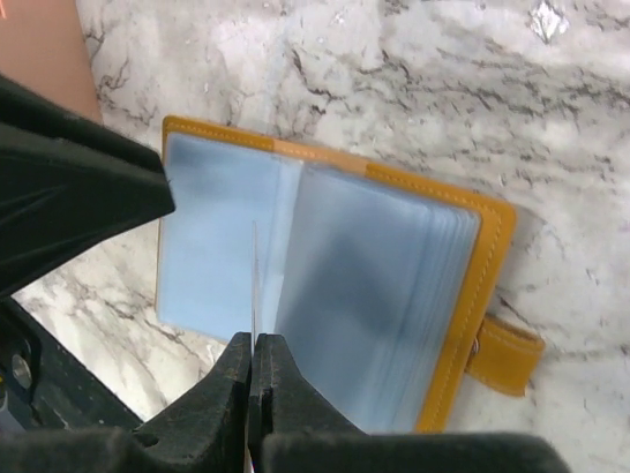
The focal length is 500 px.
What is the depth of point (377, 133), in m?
0.19
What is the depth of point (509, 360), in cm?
16.6
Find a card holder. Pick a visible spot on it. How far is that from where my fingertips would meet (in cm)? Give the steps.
Where the fingertips would meet: at (258, 342), depth ≈ 14.9 cm
Card holder: at (381, 248), depth ≈ 17.9 cm
Ahead = object depth - fingertip depth = 17.9 - 14.9 = 3.0 cm
Right of the fingertips ≈ 4.2 cm
Down from the fingertips ≈ -3.0 cm
Distance = √(ahead² + right² + down²) = √(3.0² + 4.2² + (-3.0)²) = 6.0 cm
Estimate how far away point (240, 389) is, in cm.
9.8
